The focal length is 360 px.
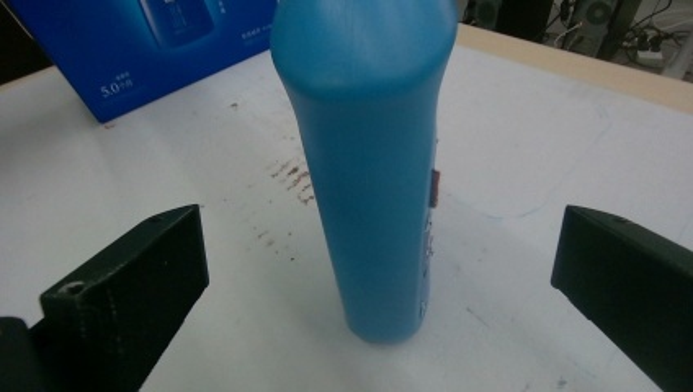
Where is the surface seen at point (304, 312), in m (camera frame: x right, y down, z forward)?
(-0.024, 0.069, 0.210)

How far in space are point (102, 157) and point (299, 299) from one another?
10.32 inches

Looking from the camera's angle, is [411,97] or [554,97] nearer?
[411,97]

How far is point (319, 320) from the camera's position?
20.5cm

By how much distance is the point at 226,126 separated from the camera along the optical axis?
0.353m

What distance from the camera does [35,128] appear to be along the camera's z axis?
1.294ft

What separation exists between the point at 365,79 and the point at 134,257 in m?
0.062

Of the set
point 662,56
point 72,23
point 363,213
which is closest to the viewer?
point 363,213

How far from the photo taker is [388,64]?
0.276 ft

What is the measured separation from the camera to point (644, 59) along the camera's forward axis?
1.506 m

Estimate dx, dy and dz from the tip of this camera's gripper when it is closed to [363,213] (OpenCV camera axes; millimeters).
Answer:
(-3, -1, 4)

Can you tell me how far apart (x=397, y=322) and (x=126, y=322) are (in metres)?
0.128

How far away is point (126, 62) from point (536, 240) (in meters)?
0.414

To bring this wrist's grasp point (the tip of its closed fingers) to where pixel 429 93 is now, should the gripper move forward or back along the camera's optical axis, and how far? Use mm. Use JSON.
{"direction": "back", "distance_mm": 20}

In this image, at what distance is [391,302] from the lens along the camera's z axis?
154 millimetres

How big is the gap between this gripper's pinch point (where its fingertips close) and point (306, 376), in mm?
118

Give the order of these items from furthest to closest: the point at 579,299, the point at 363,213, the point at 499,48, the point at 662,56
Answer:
the point at 662,56 → the point at 499,48 → the point at 363,213 → the point at 579,299

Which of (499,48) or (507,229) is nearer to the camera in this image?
(507,229)

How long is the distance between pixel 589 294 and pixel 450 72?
0.335 metres

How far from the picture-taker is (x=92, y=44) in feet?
1.125

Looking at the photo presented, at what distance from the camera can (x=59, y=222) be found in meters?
0.285

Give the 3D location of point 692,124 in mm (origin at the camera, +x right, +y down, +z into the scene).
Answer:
(276, -56, 282)

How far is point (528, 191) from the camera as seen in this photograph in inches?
9.99

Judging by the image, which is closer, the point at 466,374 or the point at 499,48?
the point at 466,374

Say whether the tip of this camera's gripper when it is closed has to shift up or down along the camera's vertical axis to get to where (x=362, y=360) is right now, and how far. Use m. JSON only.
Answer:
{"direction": "down", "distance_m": 0.081}

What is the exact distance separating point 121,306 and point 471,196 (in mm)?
234

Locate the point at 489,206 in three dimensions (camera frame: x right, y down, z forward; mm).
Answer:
(101, 8, 249)
